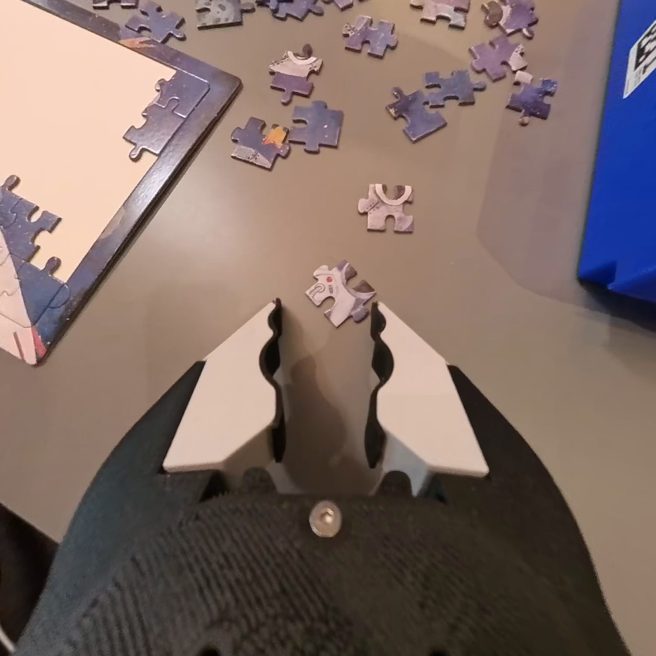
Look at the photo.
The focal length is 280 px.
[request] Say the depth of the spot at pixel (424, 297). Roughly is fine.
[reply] ~16 centimeters
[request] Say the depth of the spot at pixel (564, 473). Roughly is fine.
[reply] ~14 centimeters
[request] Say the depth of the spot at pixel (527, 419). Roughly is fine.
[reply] ~14 centimeters
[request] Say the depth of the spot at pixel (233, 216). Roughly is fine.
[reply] ~17 centimeters
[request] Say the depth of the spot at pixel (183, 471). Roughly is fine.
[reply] ~6 centimeters
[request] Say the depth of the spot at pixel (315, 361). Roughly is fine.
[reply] ~15 centimeters
